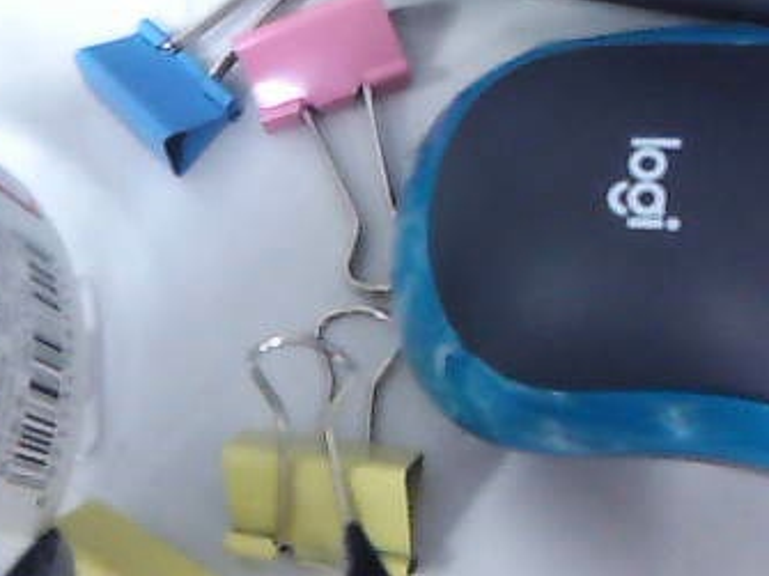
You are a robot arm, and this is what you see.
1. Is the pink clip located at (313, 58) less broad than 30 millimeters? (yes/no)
Yes.
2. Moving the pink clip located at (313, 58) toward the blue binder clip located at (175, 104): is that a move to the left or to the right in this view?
left
